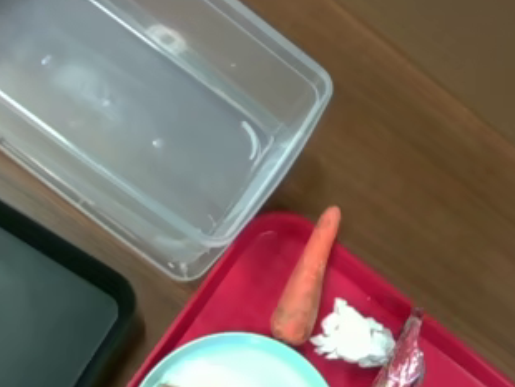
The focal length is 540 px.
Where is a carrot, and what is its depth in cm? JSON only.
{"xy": [293, 319], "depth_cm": 45.1}
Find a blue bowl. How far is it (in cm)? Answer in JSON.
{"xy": [274, 369], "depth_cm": 45.2}
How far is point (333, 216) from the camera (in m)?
0.486
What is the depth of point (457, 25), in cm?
55.3
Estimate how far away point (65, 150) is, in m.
0.373
